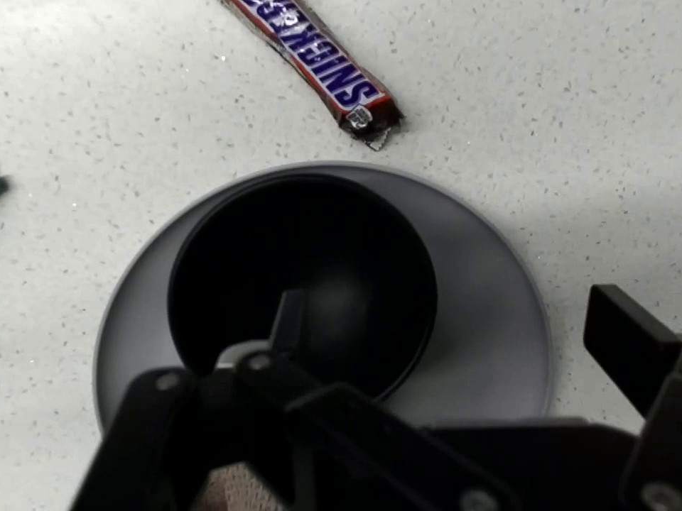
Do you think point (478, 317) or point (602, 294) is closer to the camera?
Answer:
point (602, 294)
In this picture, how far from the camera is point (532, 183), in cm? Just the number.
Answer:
29.7
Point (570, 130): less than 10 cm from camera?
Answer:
no
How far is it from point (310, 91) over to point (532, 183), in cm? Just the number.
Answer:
13.7
